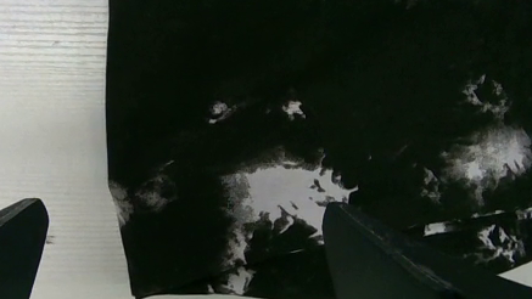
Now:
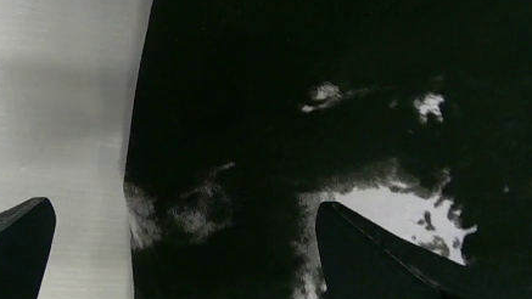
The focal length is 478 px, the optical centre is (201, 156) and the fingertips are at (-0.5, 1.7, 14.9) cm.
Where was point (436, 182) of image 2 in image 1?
[316, 159]
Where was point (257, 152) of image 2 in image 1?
[186, 151]
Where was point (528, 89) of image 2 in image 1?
[354, 87]
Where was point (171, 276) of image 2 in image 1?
[143, 236]
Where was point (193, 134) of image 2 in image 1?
[143, 144]
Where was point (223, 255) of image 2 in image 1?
[175, 219]
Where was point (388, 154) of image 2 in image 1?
[276, 144]
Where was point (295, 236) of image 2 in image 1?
[223, 203]
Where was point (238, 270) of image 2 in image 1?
[186, 228]
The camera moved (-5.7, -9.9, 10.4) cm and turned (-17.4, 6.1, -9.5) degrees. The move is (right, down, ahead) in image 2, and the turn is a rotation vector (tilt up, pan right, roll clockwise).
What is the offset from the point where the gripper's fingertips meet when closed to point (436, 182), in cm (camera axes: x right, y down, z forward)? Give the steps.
Same point in image 1: (316, 159)
Lens distortion: small
Corrected for the turn = (316, 159) rotated by (17.4, -6.1, 9.5) degrees = (277, 27)
Disparity in x = 277 - 436 = -159 px
Pixels from centre = 277 - 201 = 76 px
Depth = (focal length * move right - pixels from centre * move ahead) / disparity = (478 * (-5.7) - 76 * 10.4) / (-159) = (-2724.6 - 790.4) / (-159) = -3515 / (-159) = 22.1 cm
Right of the camera ≈ 11.0 cm
Down from the camera ≈ 1.3 cm
Offset = (right, down, depth) - fingertips = (11.0, 1.3, 22.1) - (-0.5, 1.7, 14.9) = (11.5, -0.4, 7.2) cm
Between the fingers? no
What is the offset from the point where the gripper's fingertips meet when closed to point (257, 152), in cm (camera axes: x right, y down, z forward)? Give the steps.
Same point in image 1: (186, 151)
Lens distortion: small
Corrected for the turn = (186, 151) rotated by (17.4, -6.1, 9.5) degrees = (146, -7)
Disparity in y = -7 - 152 = -159 px
Pixels from centre = -7 - 156 = -163 px
Depth = (focal length * move down - pixels from centre * move ahead) / disparity = (478 * (-9.9) - (-163) * 10.4) / (-159) = (-4732.2 - (-1695.2)) / (-159) = -3037 / (-159) = 19.1 cm
Right of the camera = (x - centre x) * depth / focal length = (257 - 201) * 19.1 / 478 = 2.2 cm
Down from the camera = (y - centre y) * depth / focal length = (152 - 156) * 19.1 / 478 = -0.2 cm
Offset = (right, down, depth) - fingertips = (2.2, -0.2, 19.1) - (-0.5, 1.7, 14.9) = (2.7, -1.9, 4.2) cm
Between the fingers? no
